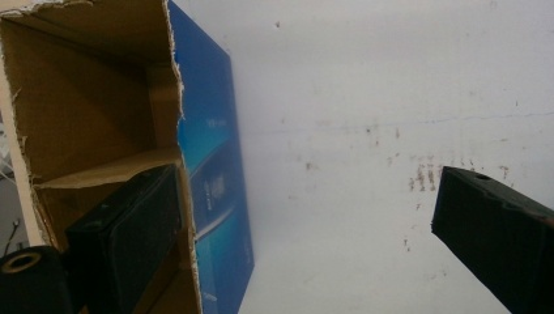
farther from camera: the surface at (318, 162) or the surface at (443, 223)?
The surface at (318, 162)

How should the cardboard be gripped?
Gently, to avoid crushing it.

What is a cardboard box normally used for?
It is normally used to store, pack or carry things.

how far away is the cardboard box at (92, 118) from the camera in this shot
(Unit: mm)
Approx. 225 mm

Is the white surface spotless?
No, it has dark marks and smudges on it.

